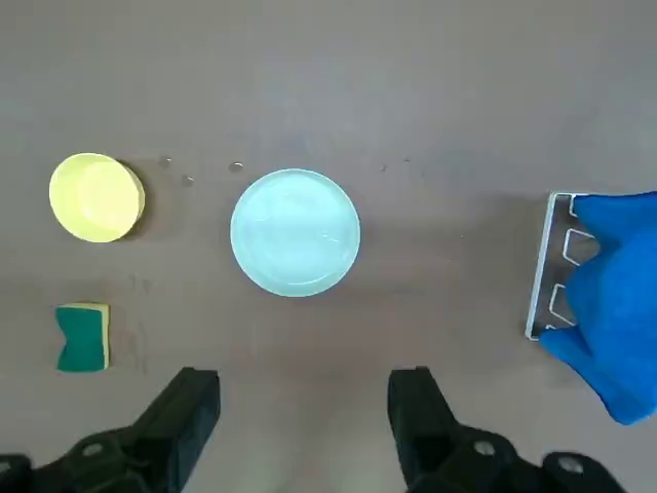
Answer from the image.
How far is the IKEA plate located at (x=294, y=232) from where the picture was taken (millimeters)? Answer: 580 millimetres
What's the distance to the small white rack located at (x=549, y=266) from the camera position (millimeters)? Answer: 598 millimetres
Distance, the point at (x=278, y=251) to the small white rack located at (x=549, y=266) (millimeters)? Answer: 409 millimetres
